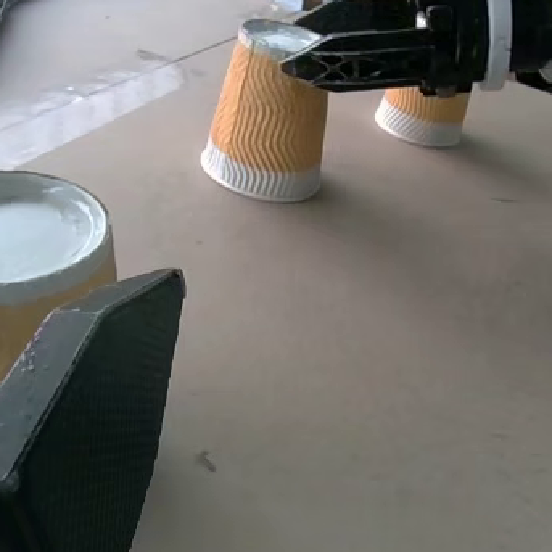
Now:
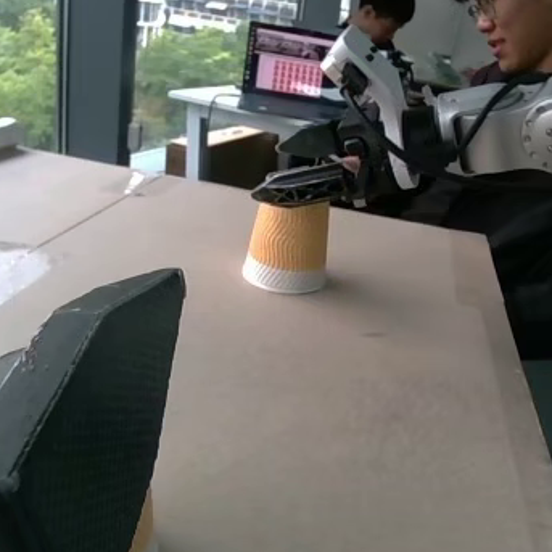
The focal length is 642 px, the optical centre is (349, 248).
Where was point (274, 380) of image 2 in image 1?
[396, 223]
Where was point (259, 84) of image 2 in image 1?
out of view
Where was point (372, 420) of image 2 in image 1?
[494, 279]
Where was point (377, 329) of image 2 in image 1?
[508, 194]
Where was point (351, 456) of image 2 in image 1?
[468, 308]
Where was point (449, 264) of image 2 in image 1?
out of view
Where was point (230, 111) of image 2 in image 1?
out of view
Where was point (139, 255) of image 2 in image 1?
hidden
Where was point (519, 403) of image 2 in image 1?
out of view
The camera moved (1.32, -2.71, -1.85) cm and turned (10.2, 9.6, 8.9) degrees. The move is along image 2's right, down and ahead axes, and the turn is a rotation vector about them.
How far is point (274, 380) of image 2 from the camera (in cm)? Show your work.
Match in image 1: (396, 223)
Lens distortion: small
Corrected for the turn = (396, 223) rotated by (-10.2, -9.6, -8.9) degrees = (293, 339)
Parallax in y = 339 − 380 = -41 px
Pixels from centre = 339 − 248 = 91 px
Depth = (focal length × move down − pixels from centre × move ahead) ÷ parallax = (642 × (-2.71) − 91 × (-1.85)) ÷ (-41) = (-1739.82 − (-168.35)) ÷ (-41) = -1571.47 ÷ (-41) = 38.3 cm
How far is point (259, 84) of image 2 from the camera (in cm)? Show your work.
Match in image 1: out of view, so can't triangulate
Depth ≈ 159.2 cm
